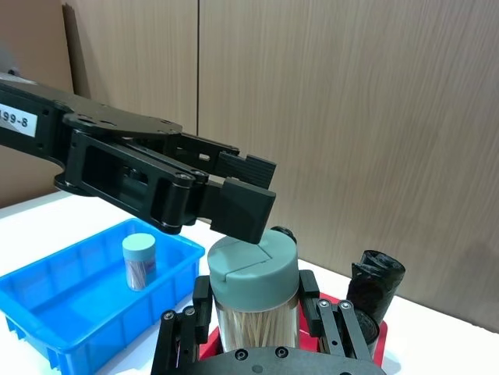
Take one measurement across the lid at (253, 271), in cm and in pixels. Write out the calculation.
True size ≈ 3.6 cm
Edges: (209, 277), (297, 266)
Size in pixels = √((297 − 209)² + (277 − 266)²) = 89 px
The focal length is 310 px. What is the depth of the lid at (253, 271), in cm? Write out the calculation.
Distance from the camera = focal length × true size / size in pixels = 310 × 3.6 / 89 = 12.5 cm
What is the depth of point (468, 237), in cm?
45.5
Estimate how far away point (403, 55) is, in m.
0.429
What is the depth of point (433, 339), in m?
0.456
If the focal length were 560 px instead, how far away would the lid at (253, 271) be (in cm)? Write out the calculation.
Distance from the camera = focal length × true size / size in pixels = 560 × 3.6 / 89 = 22.7 cm
